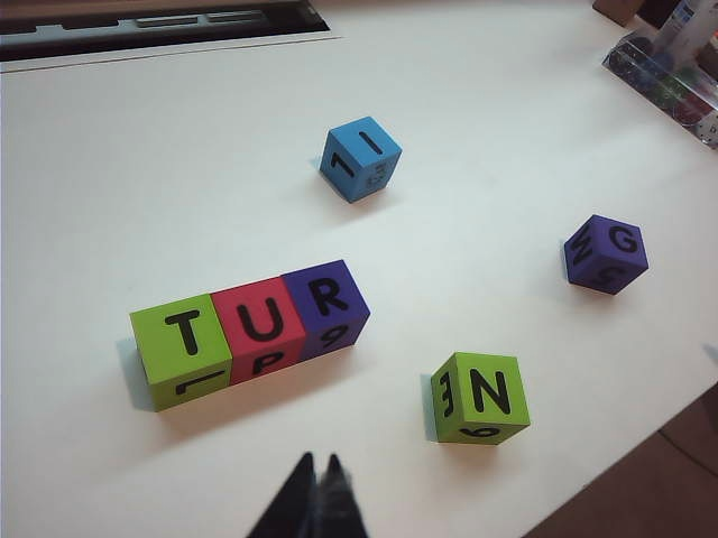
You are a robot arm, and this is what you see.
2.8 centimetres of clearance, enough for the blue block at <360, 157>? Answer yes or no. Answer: No
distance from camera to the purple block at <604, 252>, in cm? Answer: 47.0 centimetres
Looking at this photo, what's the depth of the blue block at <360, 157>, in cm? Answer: 45.7 centimetres
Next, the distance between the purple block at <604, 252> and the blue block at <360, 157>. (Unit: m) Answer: 0.240 metres
